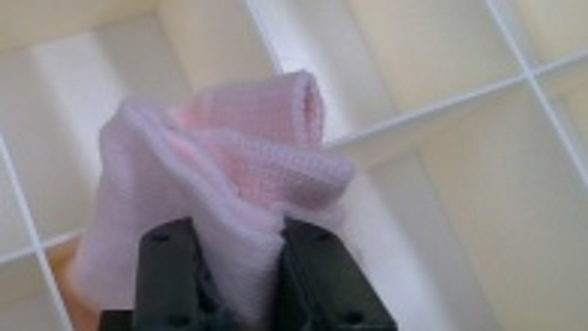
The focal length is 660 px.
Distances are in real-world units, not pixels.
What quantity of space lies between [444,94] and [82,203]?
9.8 cm

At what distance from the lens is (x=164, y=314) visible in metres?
0.071

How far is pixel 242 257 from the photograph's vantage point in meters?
0.087

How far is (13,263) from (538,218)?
0.405 feet

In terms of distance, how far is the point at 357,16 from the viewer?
0.205 metres

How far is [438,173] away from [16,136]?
0.379 feet

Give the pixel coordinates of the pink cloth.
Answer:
(236, 151)

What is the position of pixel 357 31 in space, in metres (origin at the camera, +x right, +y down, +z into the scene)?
(0.018, -0.039, 0.205)

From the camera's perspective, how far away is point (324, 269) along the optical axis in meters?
0.083

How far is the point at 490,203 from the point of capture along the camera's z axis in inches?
7.11

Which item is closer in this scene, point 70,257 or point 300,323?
point 300,323

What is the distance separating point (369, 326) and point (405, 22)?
0.129 metres

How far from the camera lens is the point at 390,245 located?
18.7cm

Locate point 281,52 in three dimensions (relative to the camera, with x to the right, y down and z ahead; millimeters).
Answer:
(-4, -32, 195)

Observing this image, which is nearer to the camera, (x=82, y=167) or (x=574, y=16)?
(x=82, y=167)

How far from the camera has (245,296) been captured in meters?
0.089

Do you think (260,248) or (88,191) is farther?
(88,191)

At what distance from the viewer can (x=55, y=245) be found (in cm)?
9.3
